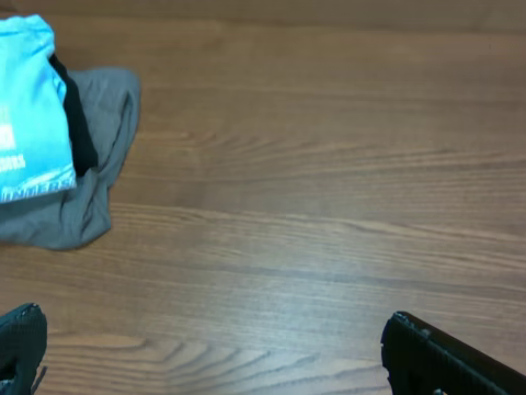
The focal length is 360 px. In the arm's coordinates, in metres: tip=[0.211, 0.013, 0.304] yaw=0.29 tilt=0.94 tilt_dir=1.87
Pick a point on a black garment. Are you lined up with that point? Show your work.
Black garment: at (86, 158)
Where the gripper would land if it went straight down: (217, 371)
Gap right in the image ≈ -0.159 m
Gap up in the image ≈ 0.226 m
Image right, in the arm's axes = (cos(yaw), sin(yaw)) = (cos(0.29), sin(0.29)) = (0.958, 0.286)
Image up, in the arm's axes = (-sin(yaw), cos(yaw)) = (-0.286, 0.958)
Move = gap right · image right + gap up · image up = -0.159 · (0.958, 0.286) + 0.226 · (-0.286, 0.958) = (-0.217, 0.171) m
New position = tip + move = (0.211, 0.013) + (-0.217, 0.171) = (-0.006, 0.184) m
Distance to move = √((-0.217)² + 0.171²) = 0.276 m
Lined up (within 0.02 m)? 0.276 ≥ 0.02, so no
